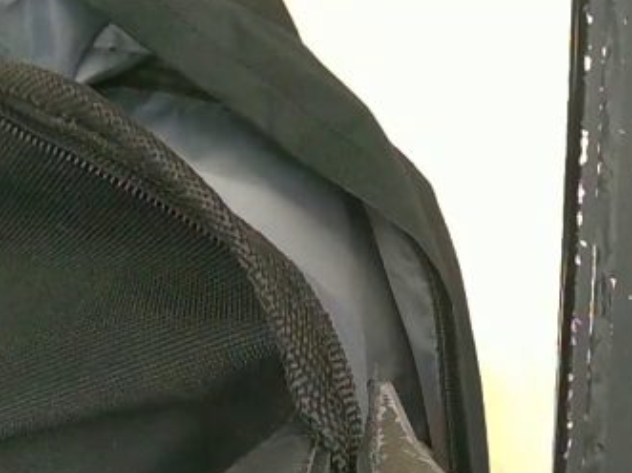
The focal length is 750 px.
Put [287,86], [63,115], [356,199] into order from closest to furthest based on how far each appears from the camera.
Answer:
[63,115] < [287,86] < [356,199]

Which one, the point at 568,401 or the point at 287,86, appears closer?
the point at 287,86

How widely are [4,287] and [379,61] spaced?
0.744 ft

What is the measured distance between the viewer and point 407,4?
376 mm

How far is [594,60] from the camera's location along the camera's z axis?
0.374 metres

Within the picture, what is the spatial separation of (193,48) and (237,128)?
54 mm

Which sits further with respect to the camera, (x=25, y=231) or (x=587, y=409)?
(x=587, y=409)

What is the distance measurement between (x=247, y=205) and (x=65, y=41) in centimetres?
9.9

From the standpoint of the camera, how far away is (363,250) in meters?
0.343

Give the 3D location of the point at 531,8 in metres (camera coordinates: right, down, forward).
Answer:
(0.111, -0.117, 0.379)

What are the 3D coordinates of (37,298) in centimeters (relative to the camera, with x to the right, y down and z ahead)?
(-7.1, 1.6, 19.7)

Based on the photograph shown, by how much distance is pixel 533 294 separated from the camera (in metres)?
0.360

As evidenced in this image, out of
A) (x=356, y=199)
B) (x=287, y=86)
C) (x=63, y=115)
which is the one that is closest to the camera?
(x=63, y=115)

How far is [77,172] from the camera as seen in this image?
0.595 ft

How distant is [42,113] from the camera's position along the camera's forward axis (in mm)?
178

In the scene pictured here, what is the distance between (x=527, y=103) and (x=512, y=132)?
17 mm

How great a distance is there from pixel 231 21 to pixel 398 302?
0.137 m

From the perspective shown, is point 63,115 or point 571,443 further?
point 571,443

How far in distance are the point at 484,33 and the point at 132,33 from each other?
17.7 centimetres

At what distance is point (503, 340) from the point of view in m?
0.356

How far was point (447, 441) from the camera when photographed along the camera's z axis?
1.020 feet

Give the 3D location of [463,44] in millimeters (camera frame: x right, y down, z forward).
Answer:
(74, -97, 375)

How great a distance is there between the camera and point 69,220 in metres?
0.190
